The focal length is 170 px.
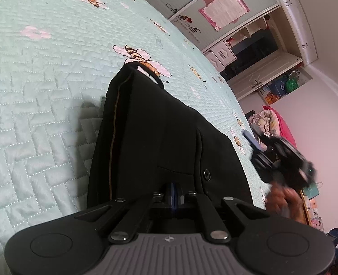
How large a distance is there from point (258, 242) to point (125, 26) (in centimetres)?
58.3

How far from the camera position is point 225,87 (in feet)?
5.073

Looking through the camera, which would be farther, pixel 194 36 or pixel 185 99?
pixel 194 36

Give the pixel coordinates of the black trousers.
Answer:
(163, 137)

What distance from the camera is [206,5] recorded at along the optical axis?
1.801 m

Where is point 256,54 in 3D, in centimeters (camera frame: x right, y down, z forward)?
(207.6, -199.7, 326.7)

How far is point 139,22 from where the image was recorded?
1.894ft

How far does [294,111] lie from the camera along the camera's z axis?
220.8 cm

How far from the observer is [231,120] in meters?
0.868

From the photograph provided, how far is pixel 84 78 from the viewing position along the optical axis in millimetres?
213

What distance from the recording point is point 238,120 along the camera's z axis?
1.060 metres

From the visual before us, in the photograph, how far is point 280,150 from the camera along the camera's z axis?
304mm

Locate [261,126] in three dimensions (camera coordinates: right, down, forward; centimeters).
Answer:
(113.9, -14.9, 185.4)

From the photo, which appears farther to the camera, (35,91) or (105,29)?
(105,29)

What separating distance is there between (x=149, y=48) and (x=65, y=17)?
298mm

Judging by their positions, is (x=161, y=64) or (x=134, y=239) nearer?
(x=134, y=239)

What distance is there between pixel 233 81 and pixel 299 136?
6.515ft

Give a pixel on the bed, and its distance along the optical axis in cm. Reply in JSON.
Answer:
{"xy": [43, 87], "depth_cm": 15.1}

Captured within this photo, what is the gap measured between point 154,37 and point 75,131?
59.4 centimetres
